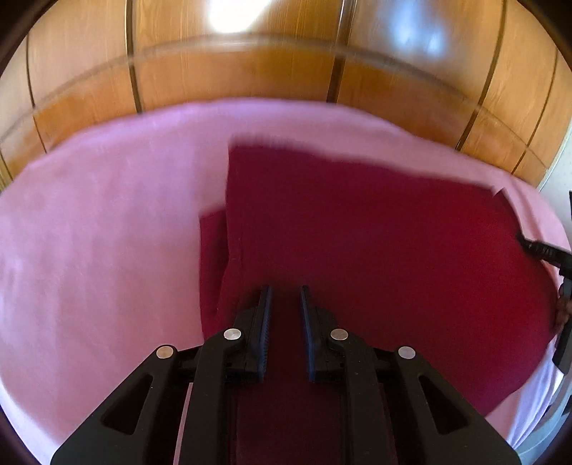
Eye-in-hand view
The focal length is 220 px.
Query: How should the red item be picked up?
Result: Pinch a raised fold or edge gently.
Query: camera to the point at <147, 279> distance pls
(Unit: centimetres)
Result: 13.1
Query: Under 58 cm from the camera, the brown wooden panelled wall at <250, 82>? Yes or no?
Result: Yes
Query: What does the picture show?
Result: A dark red piece of fabric lies on a pale pink, finely checked surface in front of a brown panelled backdrop, with dark gripper jaws at the bottom edge.
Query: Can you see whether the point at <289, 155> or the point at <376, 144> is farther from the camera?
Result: point at <376, 144>
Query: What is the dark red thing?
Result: It is a soft piece of fabric, possibly a garment.
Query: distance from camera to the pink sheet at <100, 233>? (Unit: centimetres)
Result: 14.6
